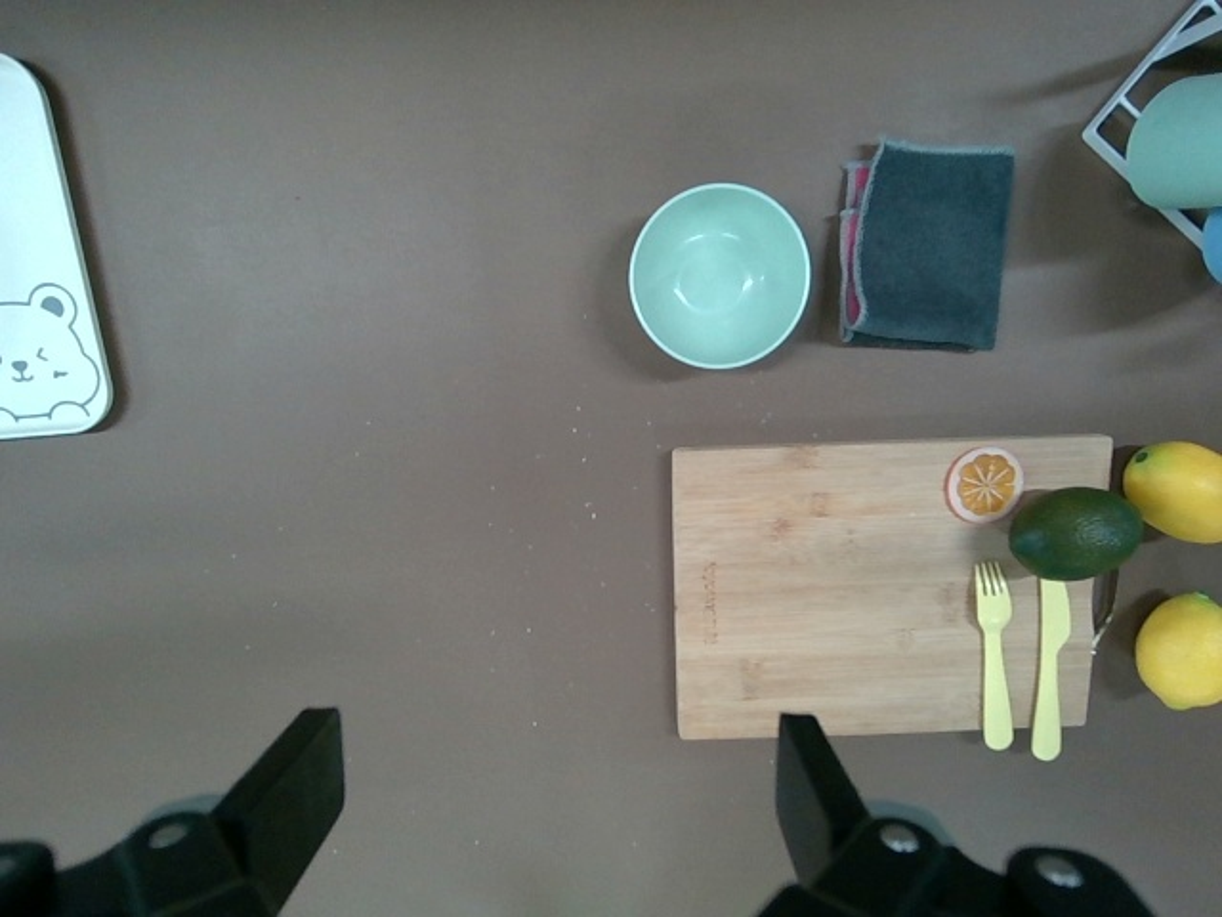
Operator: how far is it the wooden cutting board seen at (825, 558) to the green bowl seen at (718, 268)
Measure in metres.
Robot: 0.233 m
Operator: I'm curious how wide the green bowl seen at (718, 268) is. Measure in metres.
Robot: 0.122 m
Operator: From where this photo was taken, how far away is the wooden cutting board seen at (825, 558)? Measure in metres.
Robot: 0.567 m
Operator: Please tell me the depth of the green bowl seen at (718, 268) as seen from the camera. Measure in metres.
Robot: 0.527 m
